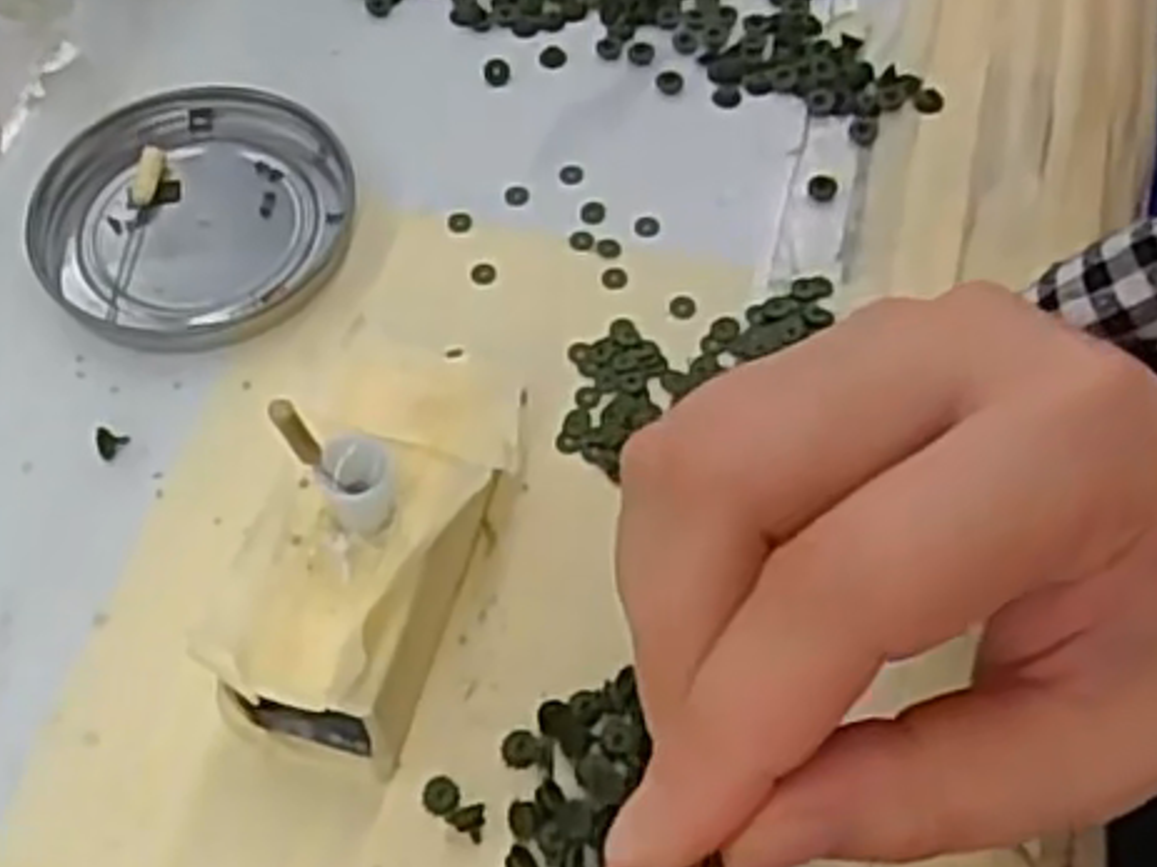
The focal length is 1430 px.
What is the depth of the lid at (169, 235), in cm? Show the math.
Edge pixels: (26, 219), (354, 219)
Physical span ≈ 8.2 cm
Span in the image = 354 - 26 = 328 px
Depth = focal length · physical span / span in the image = 1430 · 8.2 / 328 = 35.7 cm
